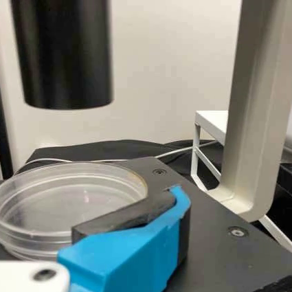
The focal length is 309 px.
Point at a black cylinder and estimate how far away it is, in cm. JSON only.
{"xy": [63, 62], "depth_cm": 12.7}
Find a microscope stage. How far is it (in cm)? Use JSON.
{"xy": [224, 264], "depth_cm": 15.2}
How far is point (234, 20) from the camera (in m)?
0.82
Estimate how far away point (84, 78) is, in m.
0.13
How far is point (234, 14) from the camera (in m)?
0.81
